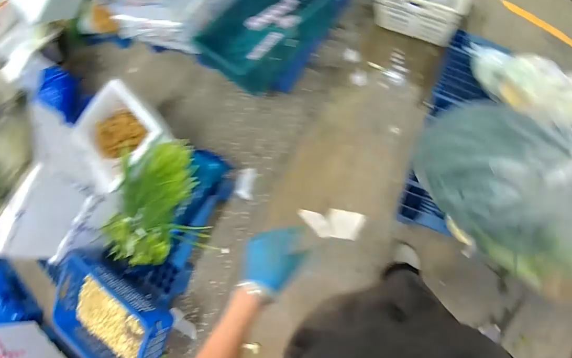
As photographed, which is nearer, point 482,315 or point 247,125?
point 482,315

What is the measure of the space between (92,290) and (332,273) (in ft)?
4.024

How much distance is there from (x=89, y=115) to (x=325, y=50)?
1280mm

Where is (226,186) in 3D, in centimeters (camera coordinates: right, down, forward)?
(-28.7, 3.3, 155.0)

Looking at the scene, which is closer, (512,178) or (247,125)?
(512,178)

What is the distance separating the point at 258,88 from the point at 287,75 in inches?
6.69

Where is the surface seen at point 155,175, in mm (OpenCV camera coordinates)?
(-577, -28, 1341)

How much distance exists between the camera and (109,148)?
161.4 cm

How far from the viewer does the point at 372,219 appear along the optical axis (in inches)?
58.36

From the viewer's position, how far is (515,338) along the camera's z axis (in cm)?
110.2

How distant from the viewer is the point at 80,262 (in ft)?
4.172

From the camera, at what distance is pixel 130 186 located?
1.318 meters

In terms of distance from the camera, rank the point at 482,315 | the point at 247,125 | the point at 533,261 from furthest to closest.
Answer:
the point at 247,125
the point at 482,315
the point at 533,261

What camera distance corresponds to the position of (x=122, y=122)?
4.697ft

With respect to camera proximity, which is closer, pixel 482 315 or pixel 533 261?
pixel 533 261

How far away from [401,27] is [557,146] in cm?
139.3

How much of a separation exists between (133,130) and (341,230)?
1.133m

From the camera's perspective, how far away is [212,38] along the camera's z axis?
60.69 inches

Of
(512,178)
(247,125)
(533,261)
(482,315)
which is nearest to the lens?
(512,178)

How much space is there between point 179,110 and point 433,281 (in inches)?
65.67

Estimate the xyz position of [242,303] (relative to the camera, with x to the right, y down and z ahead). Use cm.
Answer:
(-6.7, 17.9, 44.5)

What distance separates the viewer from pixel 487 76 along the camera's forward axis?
4.026ft

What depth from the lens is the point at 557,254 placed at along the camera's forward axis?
0.470m
